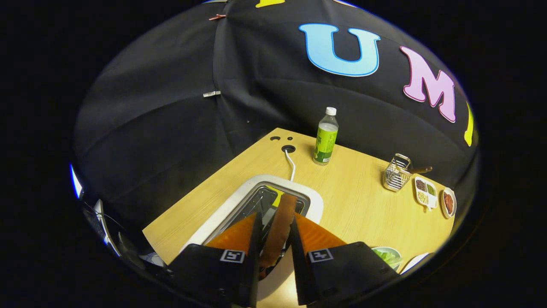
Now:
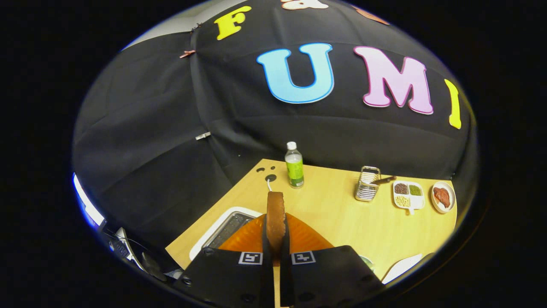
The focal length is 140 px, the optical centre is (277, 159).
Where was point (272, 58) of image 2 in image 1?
[317, 29]
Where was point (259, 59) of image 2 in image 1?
[301, 27]
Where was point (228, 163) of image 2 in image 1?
[234, 128]
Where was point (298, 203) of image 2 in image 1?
[325, 180]
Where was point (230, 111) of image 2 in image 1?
[252, 71]
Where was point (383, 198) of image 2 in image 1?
[407, 191]
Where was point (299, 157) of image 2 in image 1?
[336, 126]
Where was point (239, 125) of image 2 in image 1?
[259, 87]
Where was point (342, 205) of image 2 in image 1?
[371, 190]
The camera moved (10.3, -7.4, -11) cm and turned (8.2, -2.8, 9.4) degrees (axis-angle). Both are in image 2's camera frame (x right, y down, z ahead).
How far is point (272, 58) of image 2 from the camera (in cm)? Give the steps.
In image 1: (317, 29)
Lens distortion: too large to triangulate
Depth by eye ~ 45.9 cm
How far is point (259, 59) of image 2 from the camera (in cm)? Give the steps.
In image 1: (301, 27)
Lens distortion: too large to triangulate
Depth by eye ~ 48.0 cm
